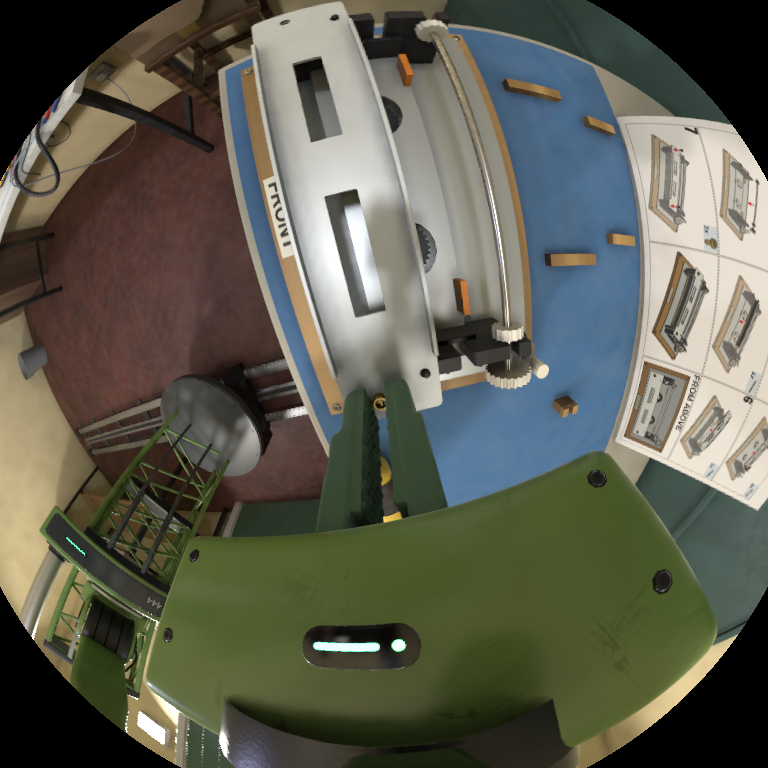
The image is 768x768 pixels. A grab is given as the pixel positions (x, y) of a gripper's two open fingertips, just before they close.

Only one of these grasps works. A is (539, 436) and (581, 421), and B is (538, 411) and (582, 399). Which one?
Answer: B

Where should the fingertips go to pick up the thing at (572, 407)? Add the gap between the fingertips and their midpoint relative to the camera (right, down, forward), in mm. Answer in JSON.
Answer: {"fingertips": [[539, 410], [582, 396]], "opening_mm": 60, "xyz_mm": [186, 20, 228]}

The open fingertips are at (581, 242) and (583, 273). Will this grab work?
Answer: Yes

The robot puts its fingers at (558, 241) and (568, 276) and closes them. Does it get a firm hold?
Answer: Yes

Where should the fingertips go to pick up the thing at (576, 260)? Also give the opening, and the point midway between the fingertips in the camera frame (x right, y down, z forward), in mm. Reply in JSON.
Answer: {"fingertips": [[568, 240], [570, 277]], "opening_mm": 32, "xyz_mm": [156, -106, 164]}

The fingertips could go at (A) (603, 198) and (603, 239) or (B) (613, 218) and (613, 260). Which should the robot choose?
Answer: B

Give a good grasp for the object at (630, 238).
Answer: [[617, 223], [619, 255]]

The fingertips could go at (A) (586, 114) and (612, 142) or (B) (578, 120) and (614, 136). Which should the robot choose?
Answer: B

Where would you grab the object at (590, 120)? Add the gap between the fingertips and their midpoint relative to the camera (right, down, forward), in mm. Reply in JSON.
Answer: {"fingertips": [[592, 113], [601, 141]], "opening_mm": 32, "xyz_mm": [200, -241, 95]}

